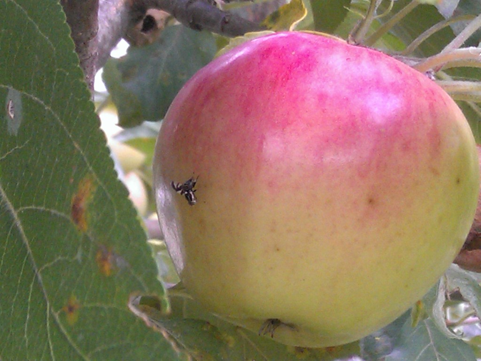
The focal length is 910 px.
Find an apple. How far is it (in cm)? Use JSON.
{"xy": [312, 188], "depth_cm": 18.5}
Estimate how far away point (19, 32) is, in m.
0.165
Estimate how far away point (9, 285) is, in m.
0.158
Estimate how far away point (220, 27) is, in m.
0.269
